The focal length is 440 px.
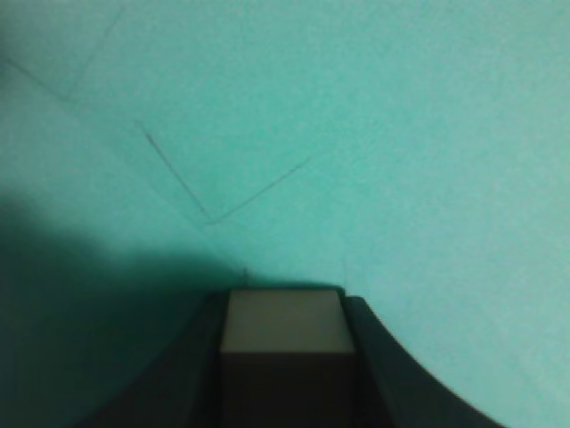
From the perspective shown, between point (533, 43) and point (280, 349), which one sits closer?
point (280, 349)

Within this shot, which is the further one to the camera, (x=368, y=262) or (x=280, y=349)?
(x=368, y=262)

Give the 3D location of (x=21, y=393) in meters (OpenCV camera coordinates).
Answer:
(-0.077, 0.057, 0.128)

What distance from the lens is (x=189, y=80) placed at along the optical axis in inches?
4.44

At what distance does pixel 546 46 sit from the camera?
11.7 cm

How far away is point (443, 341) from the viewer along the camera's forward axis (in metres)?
0.136

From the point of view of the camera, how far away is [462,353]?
5.41 inches

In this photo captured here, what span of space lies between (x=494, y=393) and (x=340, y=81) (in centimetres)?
11.0

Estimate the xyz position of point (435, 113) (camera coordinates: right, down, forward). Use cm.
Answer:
(4.1, -2.3, 12.0)

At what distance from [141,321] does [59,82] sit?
0.068 m

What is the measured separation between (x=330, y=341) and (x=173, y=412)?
0.040m

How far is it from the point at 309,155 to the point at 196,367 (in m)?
0.062

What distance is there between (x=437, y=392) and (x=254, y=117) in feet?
0.251

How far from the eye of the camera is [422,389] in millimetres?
76

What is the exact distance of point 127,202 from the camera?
118 mm

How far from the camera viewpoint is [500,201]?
12.7 centimetres

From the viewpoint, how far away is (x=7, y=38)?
10.9cm

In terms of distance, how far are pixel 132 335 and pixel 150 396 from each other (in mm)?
59

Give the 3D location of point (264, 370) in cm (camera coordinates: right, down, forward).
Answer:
(-0.5, 3.7, 9.4)

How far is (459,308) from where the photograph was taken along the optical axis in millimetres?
134
